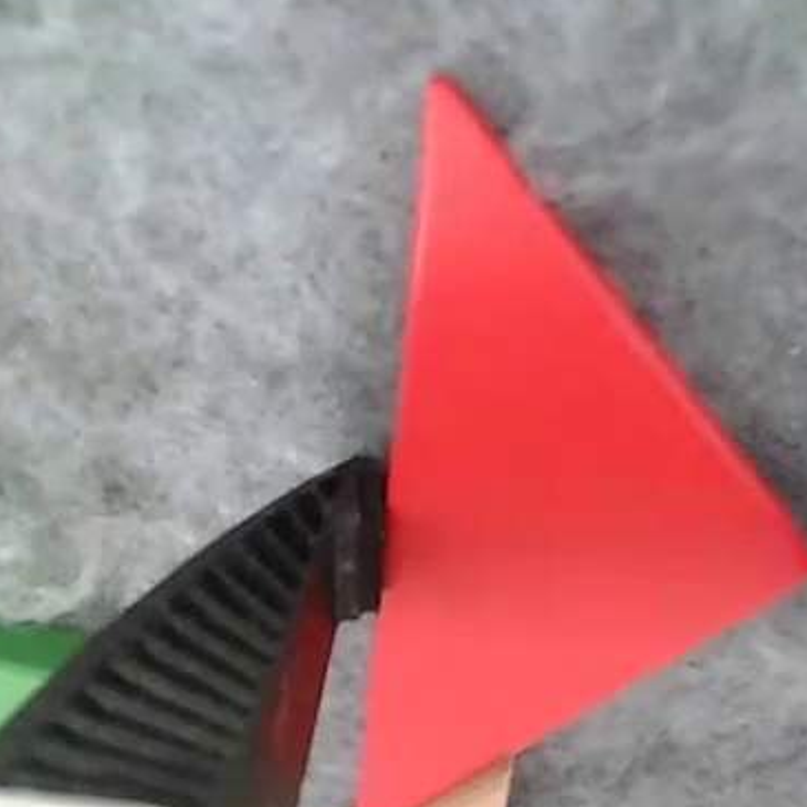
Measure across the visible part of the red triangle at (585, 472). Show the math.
Real span ≈ 4.1 cm
Edges: (391, 454), (770, 490)
Span in the image = √((770 - 391)² + (490 - 454)²) = 381 px
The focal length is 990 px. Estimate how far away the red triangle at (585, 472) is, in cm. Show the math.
Distance = focal length × real span / span in the image = 990 × 4.1 / 381 = 10.7 cm
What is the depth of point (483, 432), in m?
0.107
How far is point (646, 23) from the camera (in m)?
0.100
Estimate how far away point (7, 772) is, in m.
0.077
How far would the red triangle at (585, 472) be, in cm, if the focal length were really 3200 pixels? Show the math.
Distance = focal length × real span / span in the image = 3200 × 4.1 / 381 = 34.4 cm
